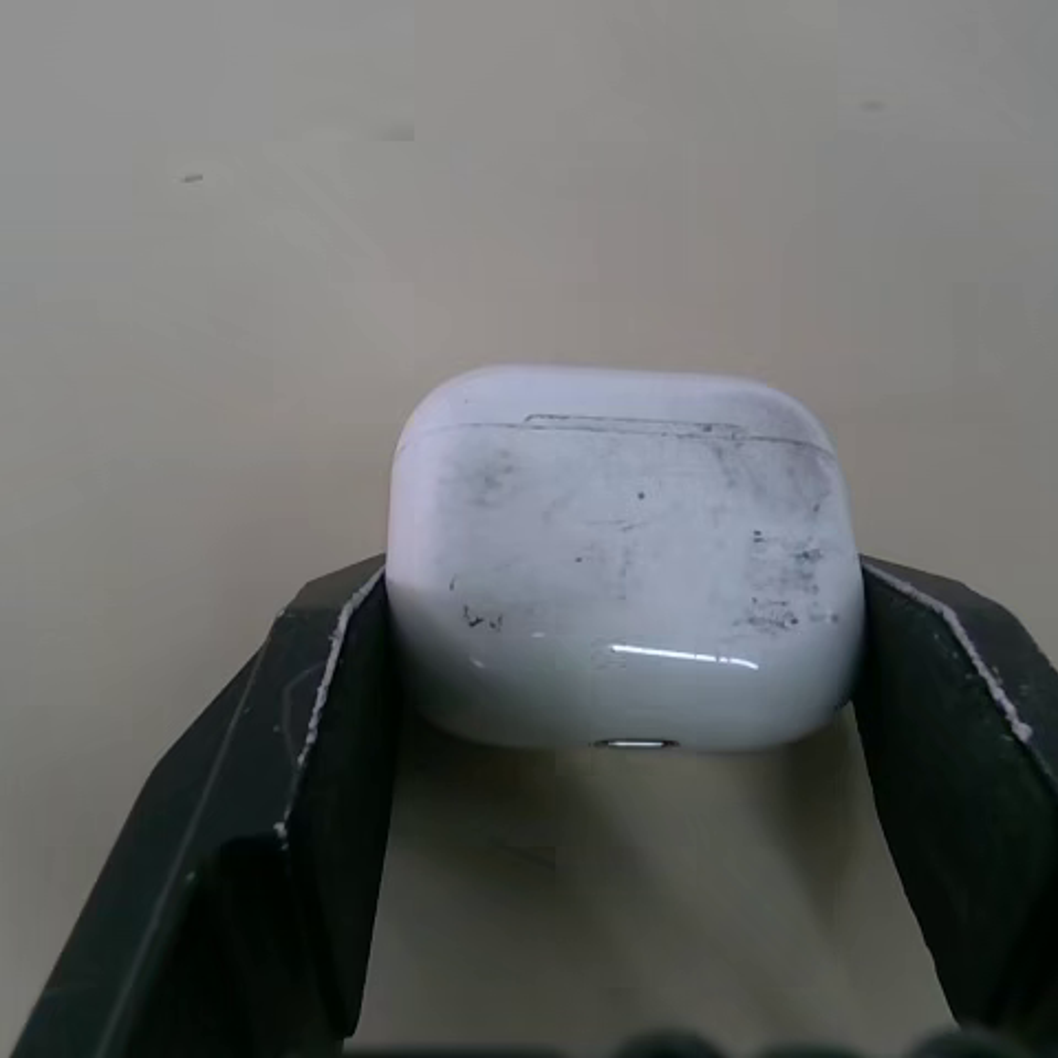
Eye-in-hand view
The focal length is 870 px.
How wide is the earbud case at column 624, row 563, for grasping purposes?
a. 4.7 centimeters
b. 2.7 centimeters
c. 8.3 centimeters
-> a
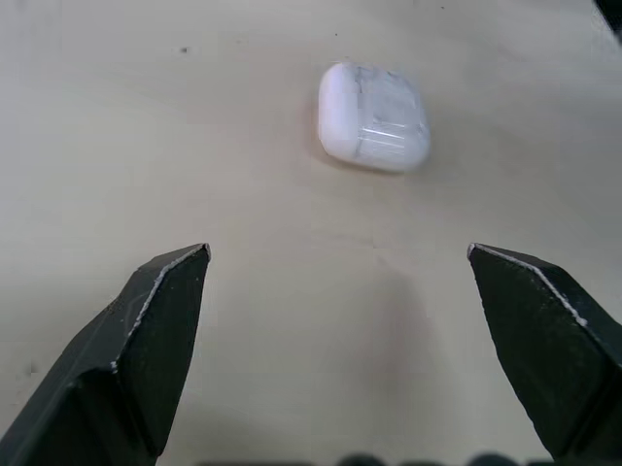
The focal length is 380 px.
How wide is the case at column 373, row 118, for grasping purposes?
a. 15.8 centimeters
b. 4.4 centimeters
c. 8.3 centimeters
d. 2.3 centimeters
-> b
